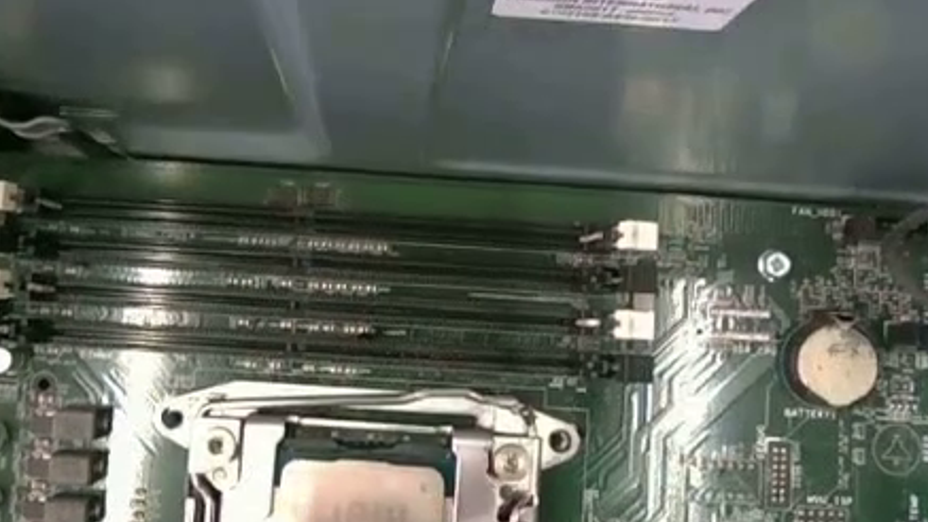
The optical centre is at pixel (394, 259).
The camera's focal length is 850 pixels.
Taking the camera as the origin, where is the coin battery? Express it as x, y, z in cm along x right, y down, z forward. (10.5, 2.5, 20.3)
